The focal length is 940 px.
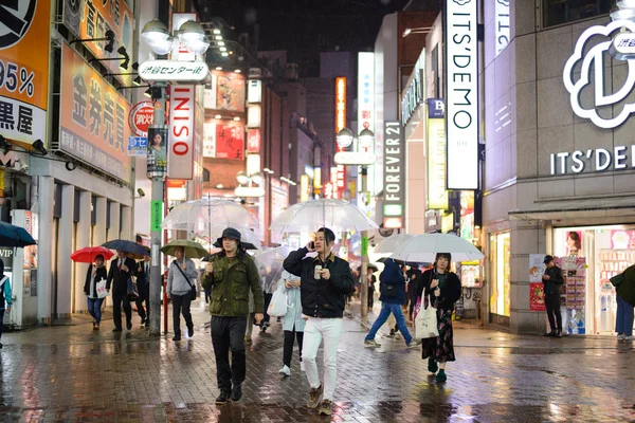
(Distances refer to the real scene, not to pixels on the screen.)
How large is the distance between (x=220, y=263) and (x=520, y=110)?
13.3m

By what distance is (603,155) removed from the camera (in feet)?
65.4

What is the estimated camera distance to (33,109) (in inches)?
831

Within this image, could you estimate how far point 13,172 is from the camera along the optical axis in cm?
2158

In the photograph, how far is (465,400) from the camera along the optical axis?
10.6m

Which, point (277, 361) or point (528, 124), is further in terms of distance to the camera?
point (528, 124)

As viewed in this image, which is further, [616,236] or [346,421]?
[616,236]

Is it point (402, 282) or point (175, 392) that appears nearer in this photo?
point (175, 392)

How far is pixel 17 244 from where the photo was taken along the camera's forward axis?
16250 millimetres

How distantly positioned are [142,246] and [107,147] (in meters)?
9.30

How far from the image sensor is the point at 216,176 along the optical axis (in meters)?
78.8

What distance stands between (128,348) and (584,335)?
10317mm

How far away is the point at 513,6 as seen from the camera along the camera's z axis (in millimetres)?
22016

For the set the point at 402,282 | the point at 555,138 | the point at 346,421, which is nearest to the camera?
the point at 346,421

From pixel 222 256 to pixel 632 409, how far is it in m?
4.71

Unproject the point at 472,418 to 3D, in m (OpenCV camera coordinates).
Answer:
(1.55, 2.07, 9.38)

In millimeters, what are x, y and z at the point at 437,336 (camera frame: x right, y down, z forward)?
(1566, 1635, 12227)

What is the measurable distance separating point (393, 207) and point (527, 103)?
78.9 ft

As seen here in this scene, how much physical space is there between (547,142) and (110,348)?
35.6ft

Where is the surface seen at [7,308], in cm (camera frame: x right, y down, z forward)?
(-655, 205, 1986)

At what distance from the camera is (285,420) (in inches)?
360

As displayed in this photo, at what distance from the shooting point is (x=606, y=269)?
21109 millimetres

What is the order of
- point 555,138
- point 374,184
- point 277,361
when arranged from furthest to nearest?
point 374,184 > point 555,138 > point 277,361
